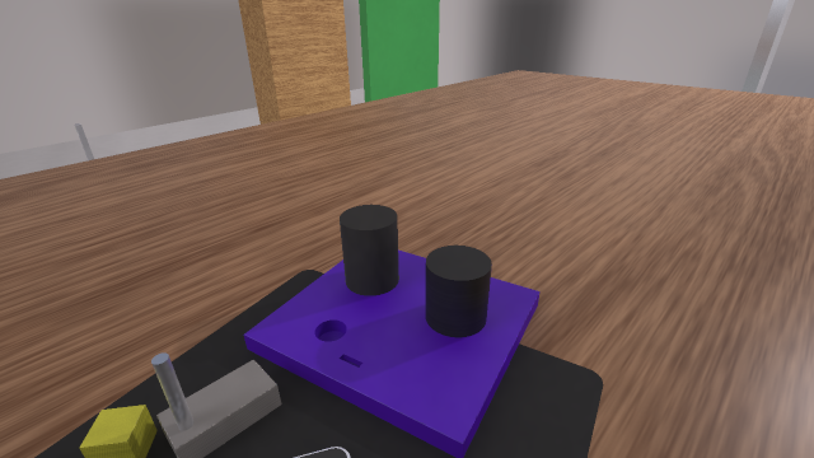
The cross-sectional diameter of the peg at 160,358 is 9 millimetres.
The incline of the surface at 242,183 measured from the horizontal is 0 degrees.
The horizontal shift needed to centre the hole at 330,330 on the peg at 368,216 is 76 millimetres.
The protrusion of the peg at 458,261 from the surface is 54 millimetres.
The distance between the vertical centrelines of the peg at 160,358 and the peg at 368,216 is 189 millimetres.
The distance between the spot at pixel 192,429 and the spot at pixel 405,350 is 146 millimetres.
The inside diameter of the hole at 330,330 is 26 millimetres.
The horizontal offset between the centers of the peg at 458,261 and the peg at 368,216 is 92 millimetres.
